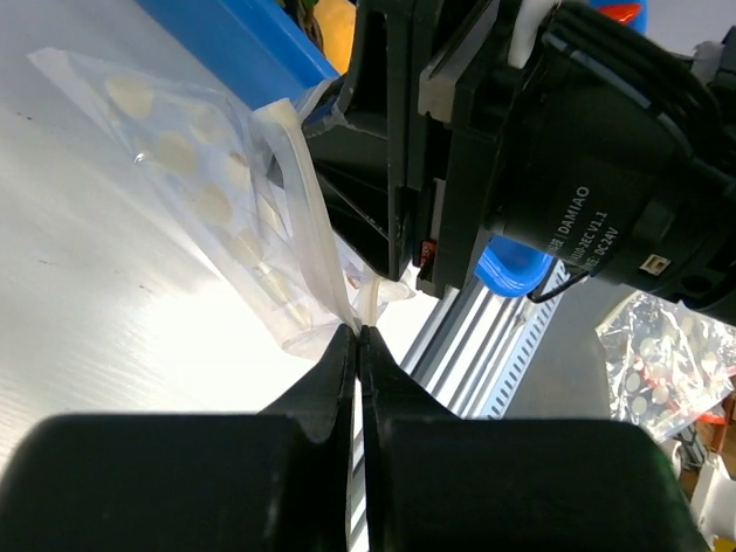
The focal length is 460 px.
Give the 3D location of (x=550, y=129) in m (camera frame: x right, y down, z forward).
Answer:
(0.042, -0.034, 0.104)

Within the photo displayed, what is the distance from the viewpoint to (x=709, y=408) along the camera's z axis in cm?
76.5

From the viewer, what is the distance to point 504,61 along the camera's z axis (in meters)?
0.088

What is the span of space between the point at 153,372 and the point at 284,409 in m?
0.241

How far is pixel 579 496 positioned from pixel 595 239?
0.095 meters

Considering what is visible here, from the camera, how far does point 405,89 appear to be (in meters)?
0.093

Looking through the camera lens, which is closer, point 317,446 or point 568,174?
point 317,446

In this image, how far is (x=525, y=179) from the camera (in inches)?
4.45

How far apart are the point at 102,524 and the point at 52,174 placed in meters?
0.278

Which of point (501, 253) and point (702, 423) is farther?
point (702, 423)

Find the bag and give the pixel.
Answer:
[214,181]

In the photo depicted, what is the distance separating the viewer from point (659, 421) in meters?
0.730

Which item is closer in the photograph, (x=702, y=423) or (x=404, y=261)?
(x=404, y=261)

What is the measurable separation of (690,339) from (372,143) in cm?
82.4

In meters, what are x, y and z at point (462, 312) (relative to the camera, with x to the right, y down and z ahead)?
(0.096, 0.038, 0.464)

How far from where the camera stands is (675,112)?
9.6 cm

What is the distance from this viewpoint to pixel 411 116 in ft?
0.325

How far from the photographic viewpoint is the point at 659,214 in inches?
4.04
